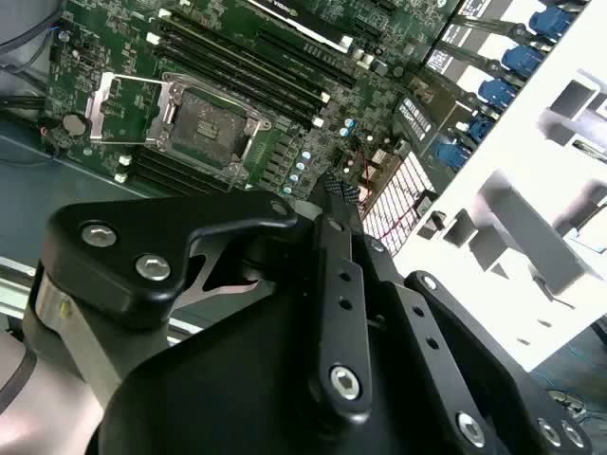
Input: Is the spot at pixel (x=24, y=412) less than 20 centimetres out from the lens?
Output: No
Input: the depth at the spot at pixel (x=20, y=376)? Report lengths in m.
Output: 0.368
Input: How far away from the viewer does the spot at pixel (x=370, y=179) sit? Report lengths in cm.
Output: 35.2
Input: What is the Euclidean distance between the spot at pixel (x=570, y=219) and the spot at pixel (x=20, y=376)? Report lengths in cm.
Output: 59.1
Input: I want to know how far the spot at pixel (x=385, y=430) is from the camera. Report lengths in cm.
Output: 6.6
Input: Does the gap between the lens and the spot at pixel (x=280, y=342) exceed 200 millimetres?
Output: No
